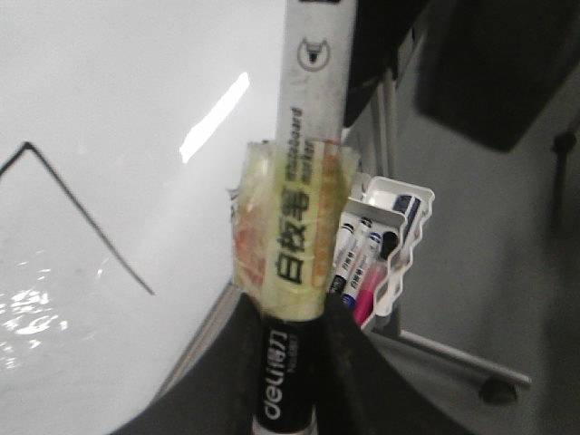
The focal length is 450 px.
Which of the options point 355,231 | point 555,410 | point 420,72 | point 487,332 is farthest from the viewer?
point 487,332

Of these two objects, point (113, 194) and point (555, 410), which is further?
point (555, 410)

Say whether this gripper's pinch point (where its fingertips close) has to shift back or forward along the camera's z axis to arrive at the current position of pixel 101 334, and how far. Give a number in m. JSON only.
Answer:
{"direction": "forward", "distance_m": 0.108}

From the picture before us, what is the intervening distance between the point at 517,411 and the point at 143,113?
3.691 feet

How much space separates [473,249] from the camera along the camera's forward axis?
1.348 m

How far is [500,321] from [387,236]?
0.891 meters

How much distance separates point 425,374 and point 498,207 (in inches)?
24.13

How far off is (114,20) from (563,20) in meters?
0.242

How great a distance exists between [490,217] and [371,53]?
140.2cm

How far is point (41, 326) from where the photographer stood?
21.0 cm

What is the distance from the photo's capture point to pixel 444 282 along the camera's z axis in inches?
50.71

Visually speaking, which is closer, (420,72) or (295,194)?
(295,194)

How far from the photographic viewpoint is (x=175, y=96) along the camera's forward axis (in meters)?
0.275

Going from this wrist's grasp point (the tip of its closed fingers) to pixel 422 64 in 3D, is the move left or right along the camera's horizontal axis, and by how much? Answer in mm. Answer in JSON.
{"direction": "right", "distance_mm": 45}

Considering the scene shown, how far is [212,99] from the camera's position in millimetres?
290

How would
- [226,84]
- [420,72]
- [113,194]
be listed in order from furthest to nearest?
[226,84] > [113,194] > [420,72]

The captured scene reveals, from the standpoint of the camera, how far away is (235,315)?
0.322 feet

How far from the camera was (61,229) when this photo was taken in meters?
0.223

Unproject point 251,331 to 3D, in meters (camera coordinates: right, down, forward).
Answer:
(-0.008, 0.027, 0.091)

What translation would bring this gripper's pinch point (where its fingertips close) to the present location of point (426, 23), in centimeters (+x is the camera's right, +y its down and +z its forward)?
(4.4, -9.0, 3.0)

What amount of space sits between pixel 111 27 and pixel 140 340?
0.176 metres

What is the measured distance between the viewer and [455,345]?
1162 millimetres

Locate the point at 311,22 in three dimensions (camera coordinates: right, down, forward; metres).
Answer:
(0.004, -0.033, 0.084)

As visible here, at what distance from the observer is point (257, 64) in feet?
1.041

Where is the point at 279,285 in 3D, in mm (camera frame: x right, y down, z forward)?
(-2, 18, 93)

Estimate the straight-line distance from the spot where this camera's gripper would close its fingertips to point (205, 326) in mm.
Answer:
152

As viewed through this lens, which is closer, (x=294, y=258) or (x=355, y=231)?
(x=294, y=258)
